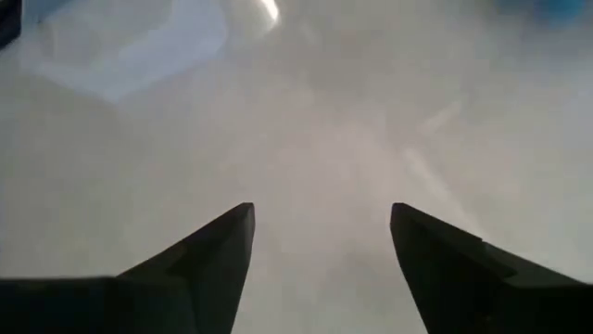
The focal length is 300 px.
Measured from the camera, is the point at (532, 90) farther than the point at (23, 47)? Write 1 for yes and 0 for no.
=> 0
Is the point at (93, 256) more remote from the camera than the point at (485, 224)? Write 1 for yes and 0 for no.
=> 1
Is the separation between the point at (162, 223) and the camera under 5.2 inches? Write 1 for yes and 0 for no.
=> 0
Please compute the straight-line distance between the point at (485, 224) and the point at (532, 90). Give it in inches. Use a full sentence.
=> As the crow flies, the point at (485, 224) to the point at (532, 90) is 4.4 inches.
How far off is the point at (553, 61) from whoever took this picture? Give it in inches. Use a full sentence.
=> The camera sees the point at (553, 61) at a depth of 9.2 inches.
Range to the point at (548, 115)? Give it in inches. Use a full sentence.
=> In this image, the depth of the point at (548, 115) is roughly 8.8 inches.
